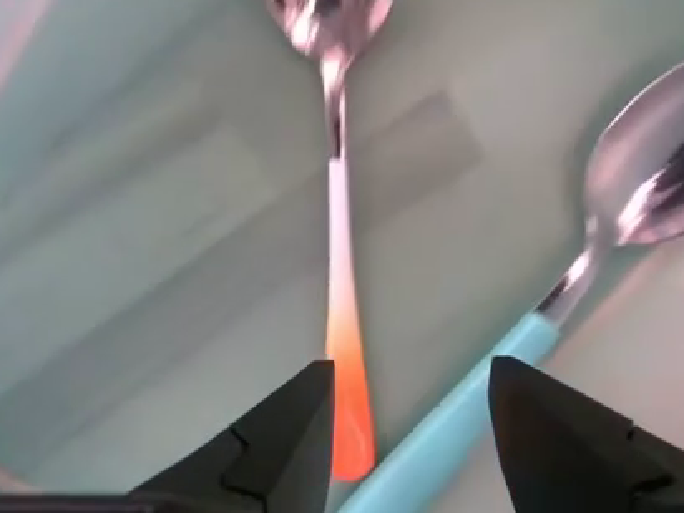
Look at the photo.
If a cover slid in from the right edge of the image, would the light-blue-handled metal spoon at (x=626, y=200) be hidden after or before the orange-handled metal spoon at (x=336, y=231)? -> before
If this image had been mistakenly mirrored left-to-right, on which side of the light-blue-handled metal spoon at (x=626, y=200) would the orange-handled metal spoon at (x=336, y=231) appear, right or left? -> right
